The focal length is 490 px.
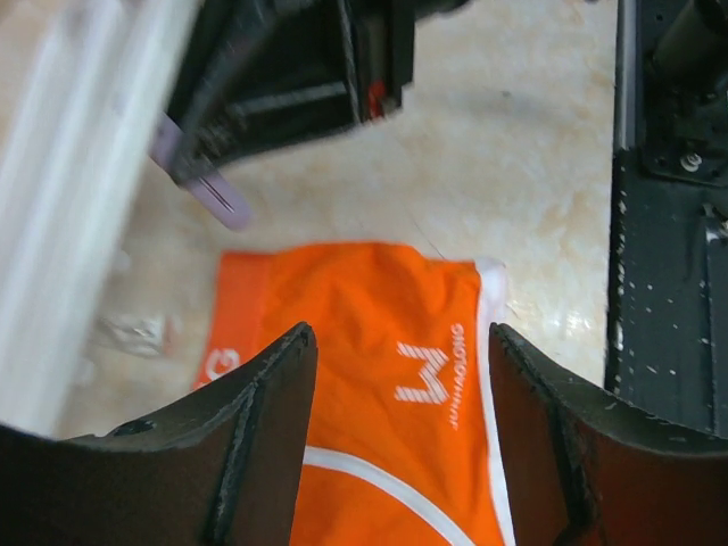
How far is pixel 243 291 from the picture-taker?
300mm

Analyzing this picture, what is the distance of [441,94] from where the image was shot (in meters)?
0.36

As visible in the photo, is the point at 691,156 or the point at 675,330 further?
the point at 691,156

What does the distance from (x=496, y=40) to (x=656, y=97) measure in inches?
5.17

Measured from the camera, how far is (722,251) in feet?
1.05

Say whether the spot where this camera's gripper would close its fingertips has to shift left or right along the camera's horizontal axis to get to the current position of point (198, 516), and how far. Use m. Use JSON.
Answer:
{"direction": "left", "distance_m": 0.033}

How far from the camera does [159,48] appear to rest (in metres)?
0.17

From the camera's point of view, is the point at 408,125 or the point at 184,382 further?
the point at 408,125

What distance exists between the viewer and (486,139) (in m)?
0.35

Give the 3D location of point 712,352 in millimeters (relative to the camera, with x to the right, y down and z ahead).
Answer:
(225, 51, 298)

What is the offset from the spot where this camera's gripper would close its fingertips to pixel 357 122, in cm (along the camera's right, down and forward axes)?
(-1.4, -8.4, 6.2)

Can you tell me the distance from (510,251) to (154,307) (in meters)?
0.23

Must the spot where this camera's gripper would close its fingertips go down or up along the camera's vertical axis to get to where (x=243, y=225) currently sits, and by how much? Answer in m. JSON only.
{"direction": "up", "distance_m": 0.041}

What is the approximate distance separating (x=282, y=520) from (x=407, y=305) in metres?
0.19

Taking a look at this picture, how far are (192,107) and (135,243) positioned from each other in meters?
0.15

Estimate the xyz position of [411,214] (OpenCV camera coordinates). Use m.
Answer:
(0.032, -0.039, 0.329)

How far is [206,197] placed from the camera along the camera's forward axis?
0.22 m

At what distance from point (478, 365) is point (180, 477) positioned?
0.804ft

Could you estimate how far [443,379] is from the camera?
282 millimetres

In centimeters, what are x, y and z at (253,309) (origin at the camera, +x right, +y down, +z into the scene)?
(-6.5, 2.2, 29.8)

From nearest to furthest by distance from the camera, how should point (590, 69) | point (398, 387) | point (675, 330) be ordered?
point (398, 387), point (675, 330), point (590, 69)

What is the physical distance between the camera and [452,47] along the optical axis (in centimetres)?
37.8

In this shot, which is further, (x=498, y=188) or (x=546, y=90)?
(x=546, y=90)

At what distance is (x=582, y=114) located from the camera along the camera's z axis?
36.2 centimetres

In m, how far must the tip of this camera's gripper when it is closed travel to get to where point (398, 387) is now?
0.14

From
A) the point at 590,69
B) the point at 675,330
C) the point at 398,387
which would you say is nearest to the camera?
the point at 398,387
